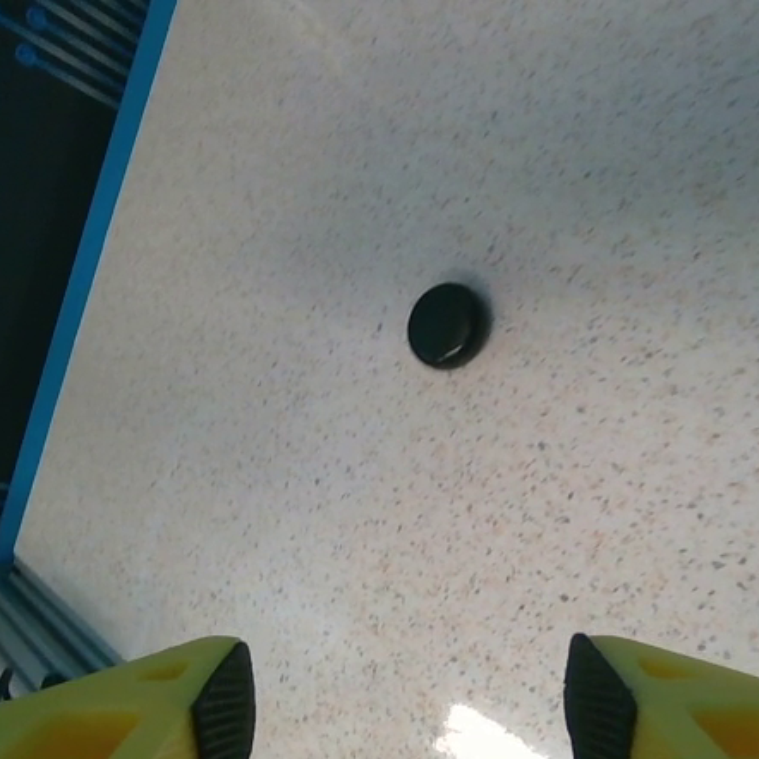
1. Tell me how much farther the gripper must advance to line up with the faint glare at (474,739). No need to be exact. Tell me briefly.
6in or so.
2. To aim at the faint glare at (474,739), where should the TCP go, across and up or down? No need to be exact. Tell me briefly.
Approximately 1in right and 9in down.
